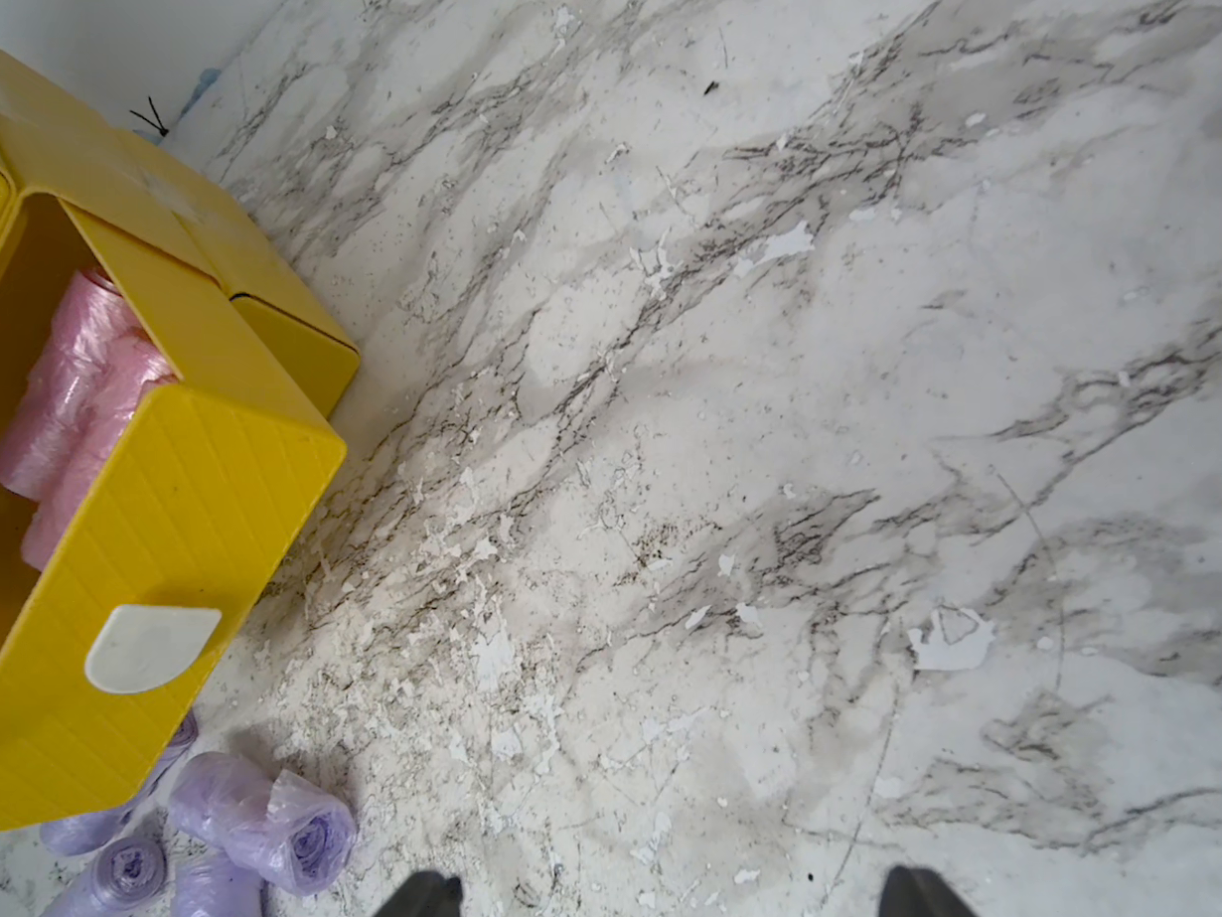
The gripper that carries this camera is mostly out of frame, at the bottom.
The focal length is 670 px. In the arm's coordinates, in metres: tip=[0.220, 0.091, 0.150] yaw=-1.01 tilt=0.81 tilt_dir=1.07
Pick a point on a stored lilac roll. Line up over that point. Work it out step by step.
Stored lilac roll: at (126, 875)
Spot straight below the gripper: (853, 793)
Error right in the picture ≈ -0.387 m
Error up in the picture ≈ -0.064 m
Picture right, in the arm's axes = (cos(yaw), sin(yaw)) = (cos(-1.01), sin(-1.01)) = (0.532, -0.847)
Picture up, in the arm's axes = (-sin(yaw), cos(yaw)) = (0.847, 0.532)
Move = error right · picture right + error up · picture up = -0.387 · (0.532, -0.847) + (-0.064) · (0.847, 0.532) = (-0.260, 0.294) m
Goal = tip + move = (0.220, 0.091) + (-0.260, 0.294) = (-0.040, 0.385) m
Distance to move = √((-0.260)² + 0.294²) = 0.392 m
Lined up already (within 0.02 m)? 0.392 ≥ 0.02, so no
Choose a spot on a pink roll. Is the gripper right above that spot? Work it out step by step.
Pink roll: at (93, 317)
Spot straight below the gripper: (853, 793)
Error right in the picture ≈ -0.281 m
Error up in the picture ≈ 0.171 m
Picture right, in the arm's axes = (cos(yaw), sin(yaw)) = (cos(-1.01), sin(-1.01)) = (0.532, -0.847)
Picture up, in the arm's axes = (-sin(yaw), cos(yaw)) = (0.847, 0.532)
Move = error right · picture right + error up · picture up = -0.281 · (0.532, -0.847) + 0.171 · (0.847, 0.532) = (-0.005, 0.329) m
Goal = tip + move = (0.220, 0.091) + (-0.005, 0.329) = (0.215, 0.420) m
Distance to move = √((-0.005)² + 0.329²) = 0.329 m
Lined up (within 0.02 m)? 0.329 ≥ 0.02, so no
